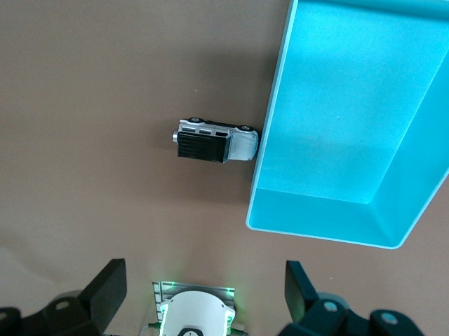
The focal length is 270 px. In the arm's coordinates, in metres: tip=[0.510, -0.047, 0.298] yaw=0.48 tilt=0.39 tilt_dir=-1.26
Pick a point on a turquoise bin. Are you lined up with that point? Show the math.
Turquoise bin: pixel (353, 160)
Where the gripper would land: (230, 115)
Gap right in the picture ~ 0.205 m
Gap up in the picture ~ -0.073 m
Picture right, in the arm's axes = (cos(yaw), sin(yaw)) = (cos(0.48), sin(0.48)) = (0.887, 0.462)
Picture up, in the arm's axes = (-sin(yaw), cos(yaw)) = (-0.462, 0.887)
Move = gap right * picture right + gap up * picture up = 0.205 * (0.887, 0.462) + (-0.073) * (-0.462, 0.887) = (0.216, 0.030) m
Goal = tip + move = (0.510, -0.047) + (0.216, 0.030) = (0.726, -0.017) m
Length of the move = sqrt(0.216**2 + 0.030**2) = 0.218 m
Lined up (within 0.02 m)? 0.218 >= 0.02, so no
